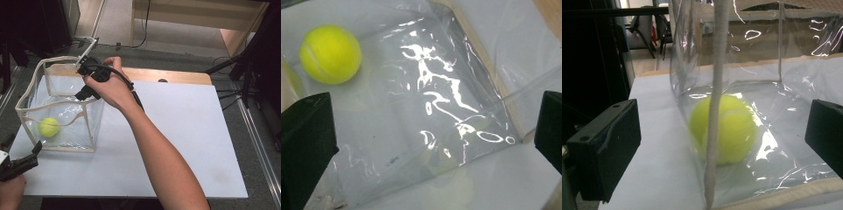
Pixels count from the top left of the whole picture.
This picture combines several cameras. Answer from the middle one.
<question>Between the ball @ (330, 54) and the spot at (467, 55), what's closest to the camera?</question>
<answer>ball @ (330, 54)</answer>
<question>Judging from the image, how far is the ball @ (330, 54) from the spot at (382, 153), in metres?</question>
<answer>0.124</answer>
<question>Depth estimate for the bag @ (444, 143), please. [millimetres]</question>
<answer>287</answer>
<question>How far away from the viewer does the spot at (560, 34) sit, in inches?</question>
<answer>12.9</answer>
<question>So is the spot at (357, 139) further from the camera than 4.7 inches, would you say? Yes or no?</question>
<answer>Yes</answer>
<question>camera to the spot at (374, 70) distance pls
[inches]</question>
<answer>12.3</answer>
